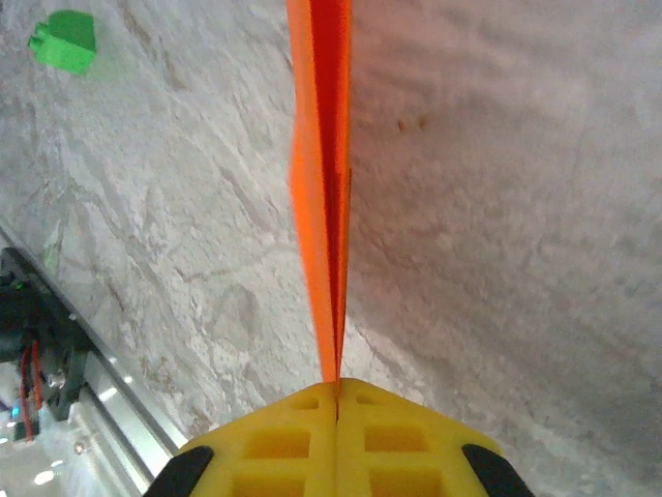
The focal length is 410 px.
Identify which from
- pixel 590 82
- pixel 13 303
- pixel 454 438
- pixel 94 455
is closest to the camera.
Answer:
pixel 454 438

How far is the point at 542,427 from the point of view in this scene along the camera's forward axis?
10.4 cm

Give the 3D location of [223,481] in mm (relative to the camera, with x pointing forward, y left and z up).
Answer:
(56, 15, -33)

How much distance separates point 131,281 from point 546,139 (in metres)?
0.232

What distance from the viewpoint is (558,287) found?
10.3 cm

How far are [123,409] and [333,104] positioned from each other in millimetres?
252

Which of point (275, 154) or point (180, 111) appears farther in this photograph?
point (180, 111)

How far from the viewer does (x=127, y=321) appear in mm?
247

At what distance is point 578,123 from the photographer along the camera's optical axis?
0.332 ft

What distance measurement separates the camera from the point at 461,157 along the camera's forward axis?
0.393ft

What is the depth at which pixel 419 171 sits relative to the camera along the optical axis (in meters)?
0.128

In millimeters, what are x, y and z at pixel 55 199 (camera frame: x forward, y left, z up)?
(333, 231, 41)

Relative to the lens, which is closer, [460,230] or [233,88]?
[460,230]

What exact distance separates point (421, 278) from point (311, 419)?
0.066 m

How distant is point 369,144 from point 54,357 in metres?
0.297

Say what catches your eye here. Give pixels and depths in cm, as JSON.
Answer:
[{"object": "paper", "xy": [323, 207], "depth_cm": 7.5}]

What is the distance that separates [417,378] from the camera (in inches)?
4.99

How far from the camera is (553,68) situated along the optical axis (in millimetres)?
105
